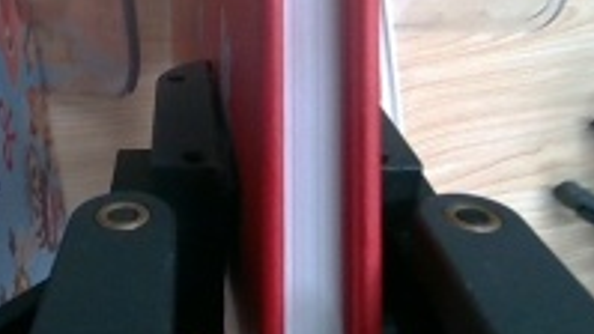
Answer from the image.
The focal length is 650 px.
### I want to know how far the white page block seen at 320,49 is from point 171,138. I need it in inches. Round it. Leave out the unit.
1

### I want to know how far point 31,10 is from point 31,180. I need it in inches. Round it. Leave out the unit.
3

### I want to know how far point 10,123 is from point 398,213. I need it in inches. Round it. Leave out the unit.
6

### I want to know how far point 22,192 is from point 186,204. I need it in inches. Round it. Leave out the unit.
6

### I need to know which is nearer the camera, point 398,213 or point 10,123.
point 398,213

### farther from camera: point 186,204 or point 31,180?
point 31,180

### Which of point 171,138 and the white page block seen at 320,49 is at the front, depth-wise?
white page block seen at 320,49

